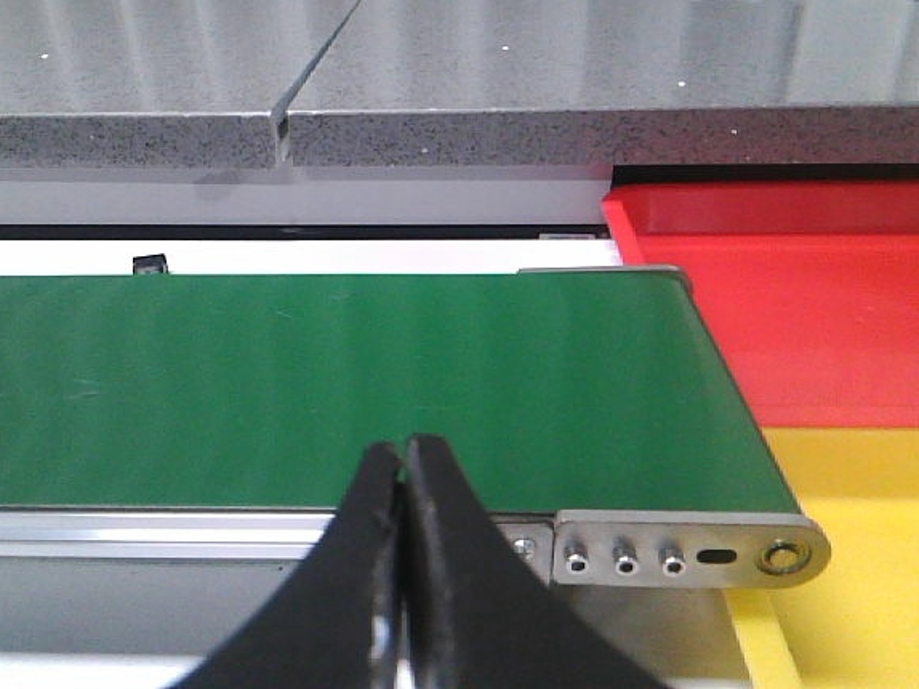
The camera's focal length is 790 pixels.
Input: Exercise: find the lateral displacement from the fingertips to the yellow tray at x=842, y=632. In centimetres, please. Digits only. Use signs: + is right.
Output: 15.0
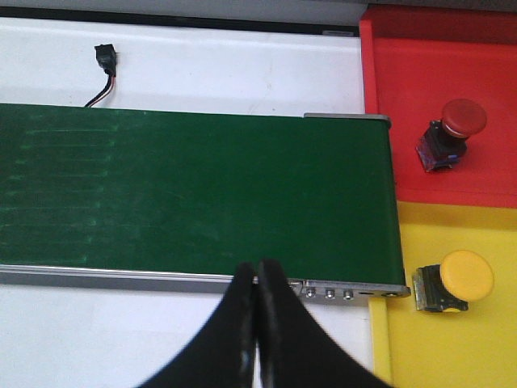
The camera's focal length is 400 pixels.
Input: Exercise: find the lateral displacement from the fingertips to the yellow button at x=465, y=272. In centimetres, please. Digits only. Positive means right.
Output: 15.0
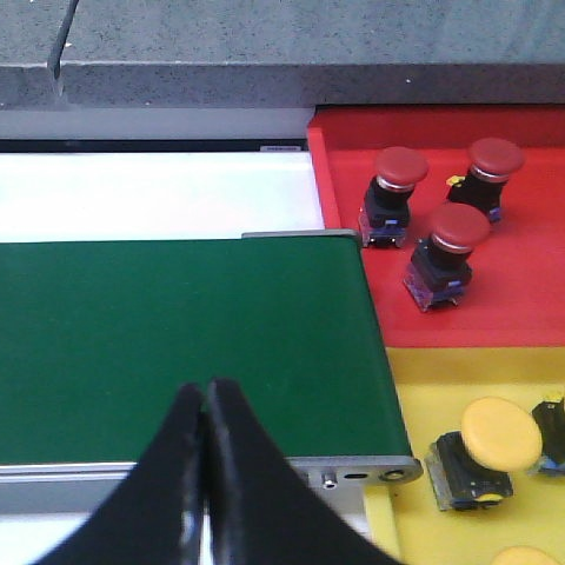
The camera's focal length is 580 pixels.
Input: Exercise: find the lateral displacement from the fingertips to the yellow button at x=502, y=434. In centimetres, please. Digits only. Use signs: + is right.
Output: 14.1
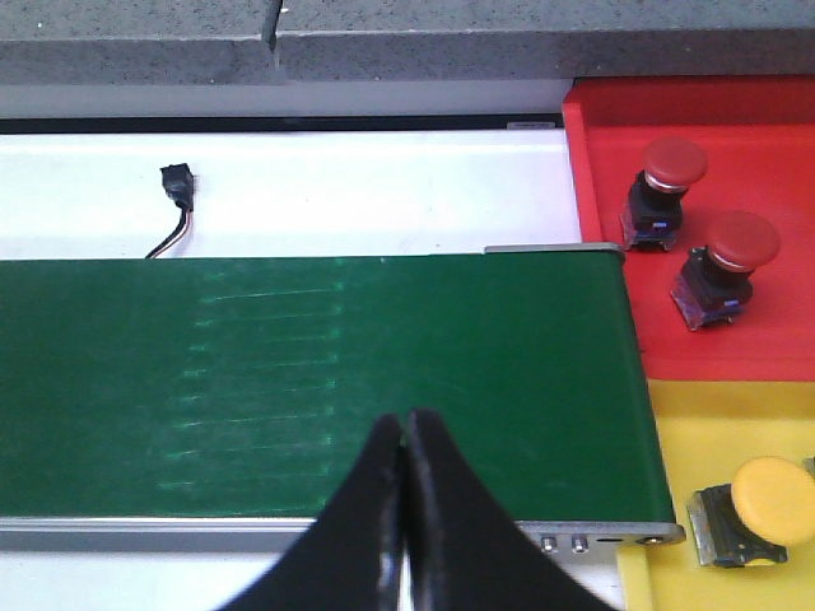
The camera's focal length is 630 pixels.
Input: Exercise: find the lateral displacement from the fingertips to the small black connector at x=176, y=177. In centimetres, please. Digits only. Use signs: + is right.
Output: -17.8
